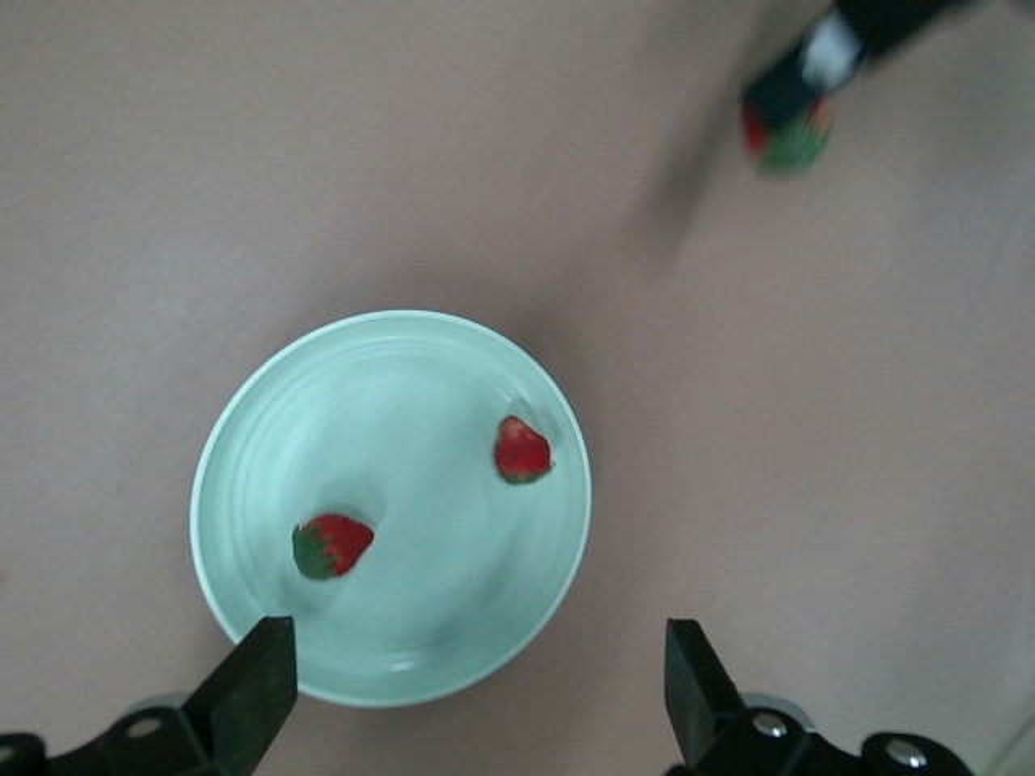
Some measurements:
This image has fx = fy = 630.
- the strawberry at (x=332, y=540) width: 36 millimetres
- depth at the plate: 322 millimetres
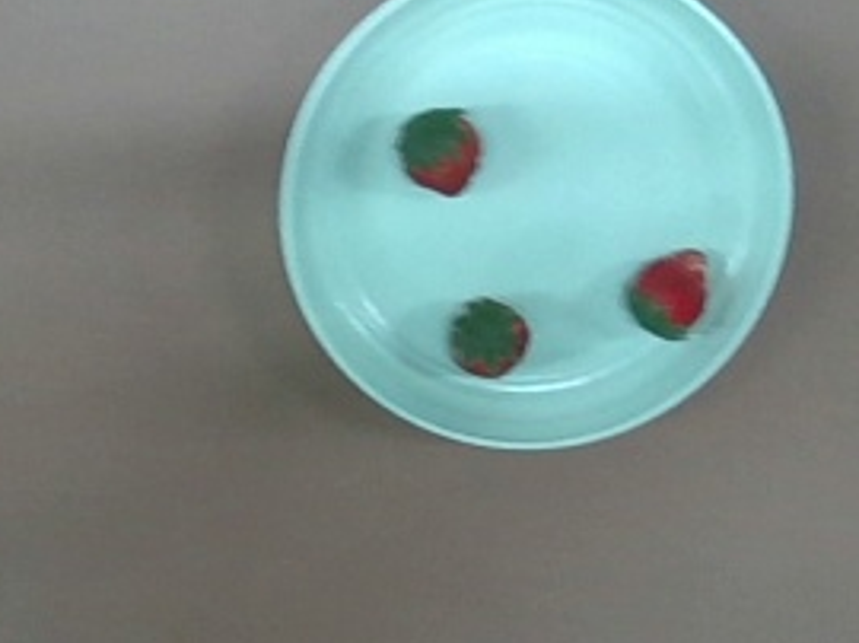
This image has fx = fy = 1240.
- depth at the plate at (x=625, y=113): 483 millimetres
